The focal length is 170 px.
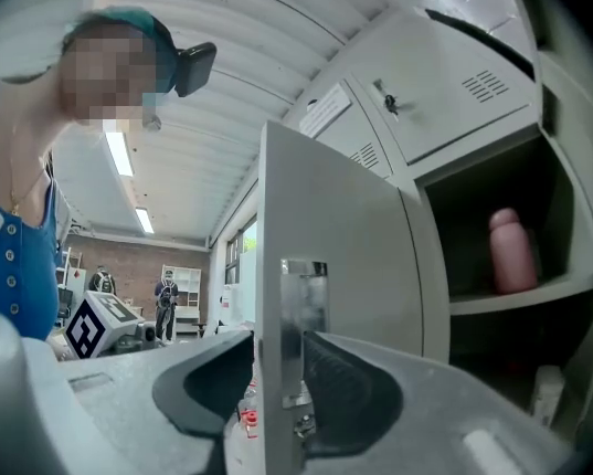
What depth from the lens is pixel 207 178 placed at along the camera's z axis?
2297mm

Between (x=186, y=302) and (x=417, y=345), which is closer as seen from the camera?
(x=417, y=345)

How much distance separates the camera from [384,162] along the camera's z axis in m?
0.30

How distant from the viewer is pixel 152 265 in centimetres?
352.6

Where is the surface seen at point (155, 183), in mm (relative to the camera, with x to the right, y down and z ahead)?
(-2268, -923, 2121)

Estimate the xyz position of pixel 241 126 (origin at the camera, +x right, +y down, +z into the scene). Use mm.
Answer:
(-577, -1234, 1604)

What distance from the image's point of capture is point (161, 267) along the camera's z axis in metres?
3.65

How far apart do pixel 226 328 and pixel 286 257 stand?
5.742ft

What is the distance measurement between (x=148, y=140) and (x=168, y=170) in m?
0.59

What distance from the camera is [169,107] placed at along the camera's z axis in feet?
3.82

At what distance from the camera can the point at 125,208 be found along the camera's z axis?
2.48 metres

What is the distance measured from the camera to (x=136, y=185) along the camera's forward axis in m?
2.02

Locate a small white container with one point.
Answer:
(548, 390)

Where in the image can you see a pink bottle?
(515, 251)

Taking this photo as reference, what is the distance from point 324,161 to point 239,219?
3.12 meters

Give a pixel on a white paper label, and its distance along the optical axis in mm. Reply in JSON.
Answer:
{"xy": [326, 109], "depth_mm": 477}

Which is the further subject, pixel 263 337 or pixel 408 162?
pixel 408 162

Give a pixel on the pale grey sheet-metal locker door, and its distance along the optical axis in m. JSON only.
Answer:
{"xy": [342, 286], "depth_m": 0.137}

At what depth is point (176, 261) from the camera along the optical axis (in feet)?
12.88

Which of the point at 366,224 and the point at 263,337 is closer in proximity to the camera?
the point at 263,337

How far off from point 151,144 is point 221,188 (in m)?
1.26
